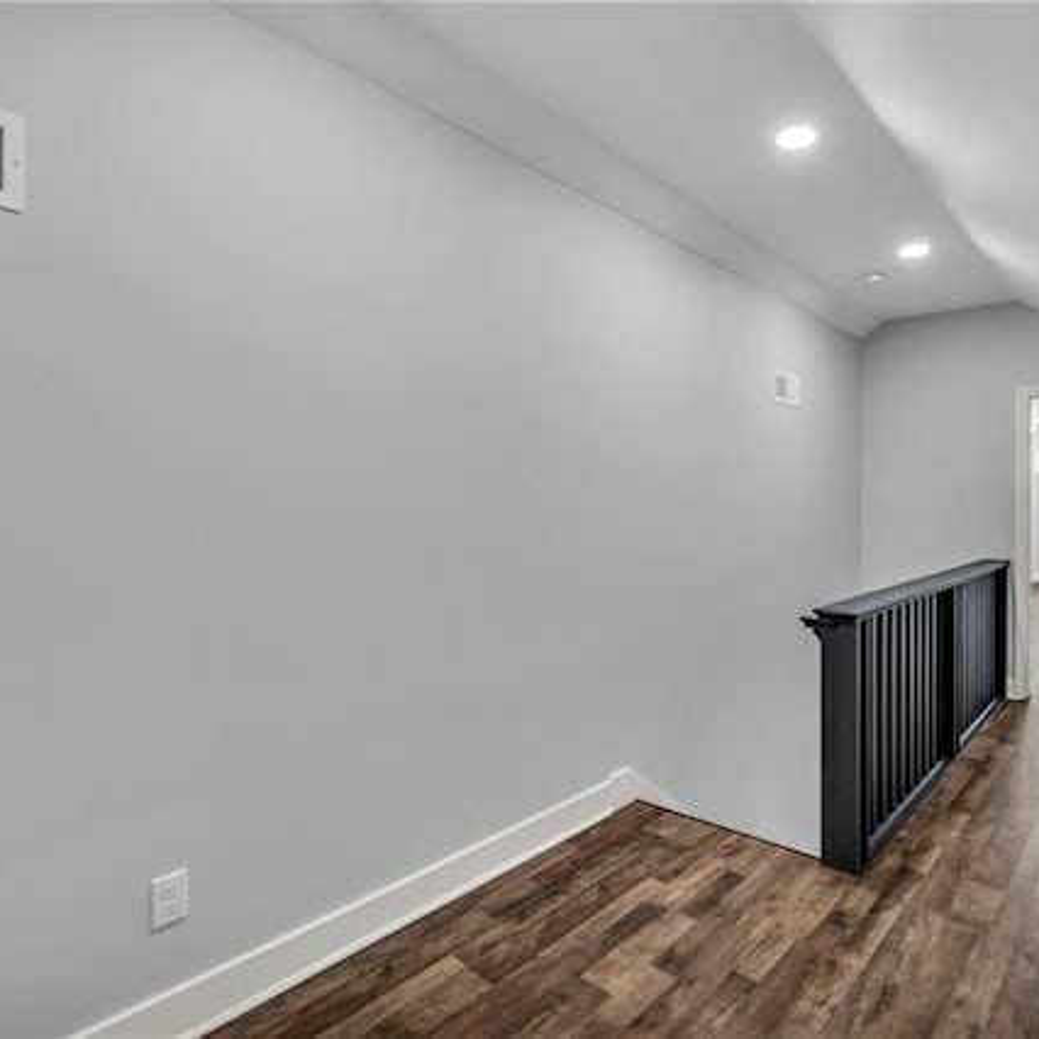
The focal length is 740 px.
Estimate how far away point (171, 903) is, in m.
1.753
